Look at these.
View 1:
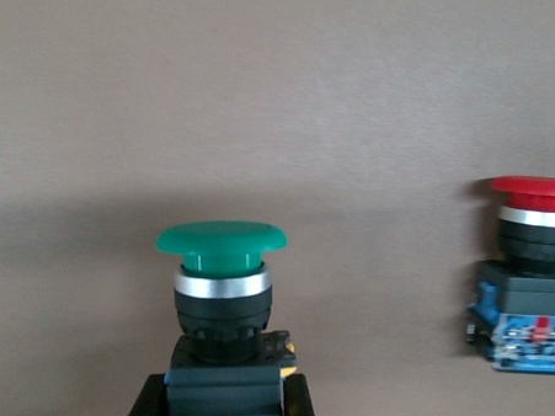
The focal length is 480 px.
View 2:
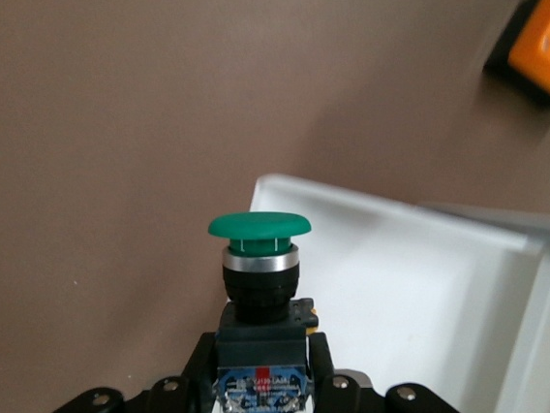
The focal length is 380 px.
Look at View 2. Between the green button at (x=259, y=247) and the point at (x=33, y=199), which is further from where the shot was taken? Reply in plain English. The point at (x=33, y=199) is the more distant one.
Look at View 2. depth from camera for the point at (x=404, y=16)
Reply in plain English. The point at (x=404, y=16) sits about 31.5 cm away.
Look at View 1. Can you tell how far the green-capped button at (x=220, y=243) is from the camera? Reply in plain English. Somewhere near 13.0 cm.
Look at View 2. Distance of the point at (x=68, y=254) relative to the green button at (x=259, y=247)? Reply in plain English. Best guess: 24.0 cm.
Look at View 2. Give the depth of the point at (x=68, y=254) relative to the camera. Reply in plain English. Looks like 30.8 cm.
